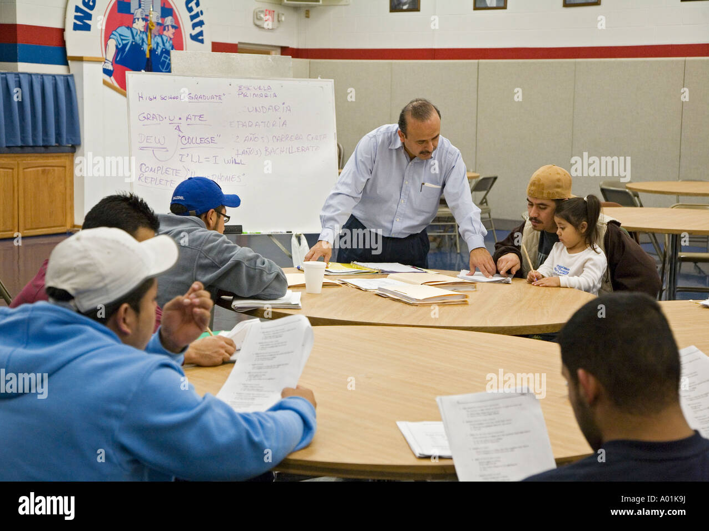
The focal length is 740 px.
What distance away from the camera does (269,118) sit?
18.4 ft

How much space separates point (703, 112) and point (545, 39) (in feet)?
7.51

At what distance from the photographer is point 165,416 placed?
126 centimetres

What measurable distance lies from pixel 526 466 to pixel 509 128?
31.2ft

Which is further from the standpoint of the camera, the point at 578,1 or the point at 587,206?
the point at 578,1

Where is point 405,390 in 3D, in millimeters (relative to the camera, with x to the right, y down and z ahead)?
(133, 324, 1907)

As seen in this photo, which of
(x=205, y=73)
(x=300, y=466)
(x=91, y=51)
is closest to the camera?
(x=300, y=466)

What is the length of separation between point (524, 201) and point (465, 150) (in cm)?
117

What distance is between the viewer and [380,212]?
400 centimetres

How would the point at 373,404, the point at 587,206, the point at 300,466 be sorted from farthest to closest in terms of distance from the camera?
the point at 587,206 > the point at 373,404 > the point at 300,466

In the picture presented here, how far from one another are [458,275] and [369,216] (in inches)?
29.4

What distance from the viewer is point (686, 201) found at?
30.4 ft

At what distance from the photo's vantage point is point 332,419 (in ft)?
5.58

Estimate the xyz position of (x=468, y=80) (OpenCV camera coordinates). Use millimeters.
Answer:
(1638, -2656, 10568)

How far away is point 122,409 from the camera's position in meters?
1.24

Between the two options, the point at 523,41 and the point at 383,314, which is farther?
the point at 523,41

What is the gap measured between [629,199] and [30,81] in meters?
6.61

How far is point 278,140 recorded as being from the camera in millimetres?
5611

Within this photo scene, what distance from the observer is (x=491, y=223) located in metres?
8.36

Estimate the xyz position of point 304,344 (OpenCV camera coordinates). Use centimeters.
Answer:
(-11, 18, 167)

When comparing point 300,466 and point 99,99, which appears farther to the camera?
point 99,99

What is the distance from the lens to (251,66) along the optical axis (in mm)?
6712

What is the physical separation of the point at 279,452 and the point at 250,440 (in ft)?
0.29
